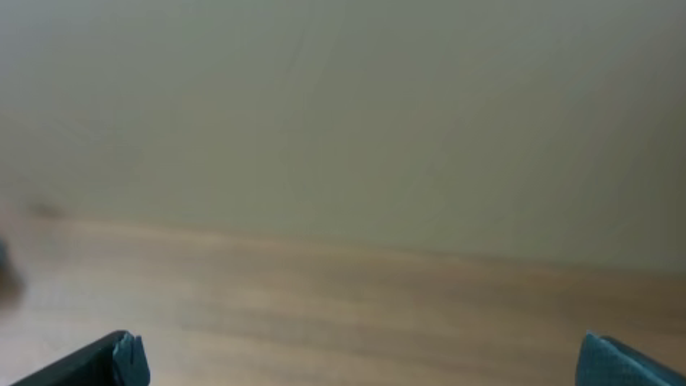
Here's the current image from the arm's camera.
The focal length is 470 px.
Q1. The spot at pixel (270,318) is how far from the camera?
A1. 50.9 cm

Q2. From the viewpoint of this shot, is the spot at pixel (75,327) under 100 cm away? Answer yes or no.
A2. yes

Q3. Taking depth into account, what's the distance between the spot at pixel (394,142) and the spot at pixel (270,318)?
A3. 26.1 cm

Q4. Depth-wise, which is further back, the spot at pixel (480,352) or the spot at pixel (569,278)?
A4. the spot at pixel (569,278)

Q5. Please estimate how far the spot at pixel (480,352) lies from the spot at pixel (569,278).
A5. 19.9 cm

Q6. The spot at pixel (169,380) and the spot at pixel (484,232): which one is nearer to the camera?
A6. the spot at pixel (169,380)

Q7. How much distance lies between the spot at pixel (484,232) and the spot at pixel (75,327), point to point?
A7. 48.7 cm

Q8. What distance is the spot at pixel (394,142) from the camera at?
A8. 59.6 cm

